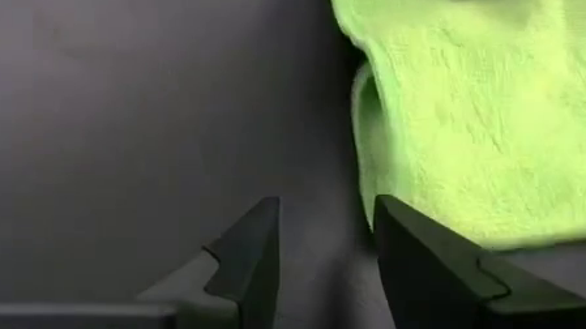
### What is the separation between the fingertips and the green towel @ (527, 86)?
10.6 centimeters.

